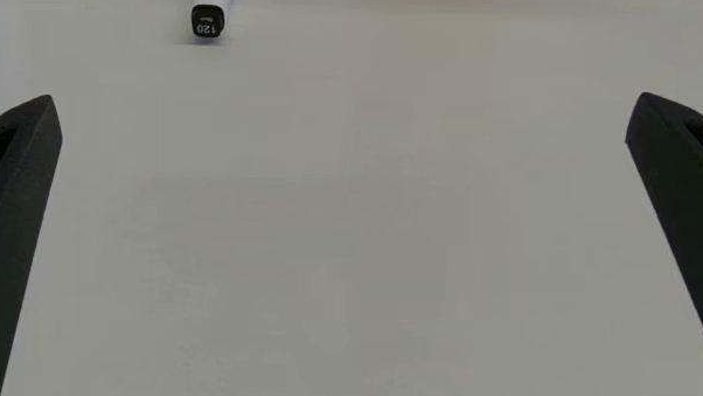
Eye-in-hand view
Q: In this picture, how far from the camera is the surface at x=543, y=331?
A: It's roughly 21.4 centimetres from the lens.
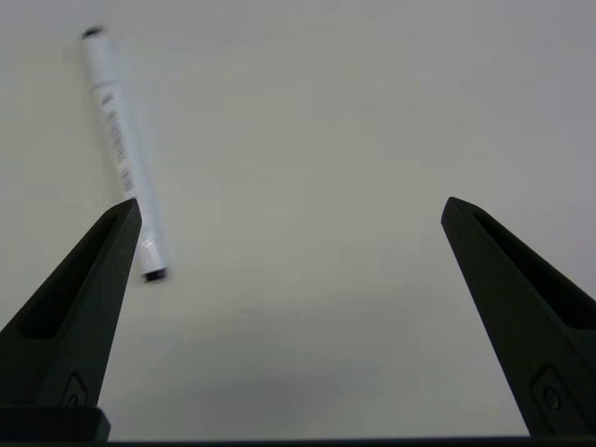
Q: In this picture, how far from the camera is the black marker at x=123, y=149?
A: It's roughly 23.6 centimetres from the lens.
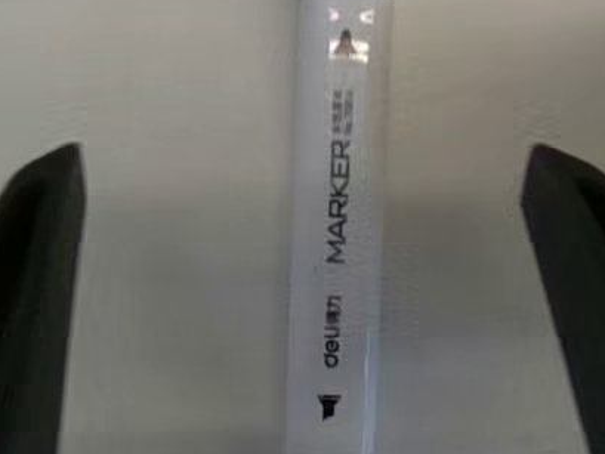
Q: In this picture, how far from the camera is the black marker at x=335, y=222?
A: It's roughly 17.1 centimetres from the lens.
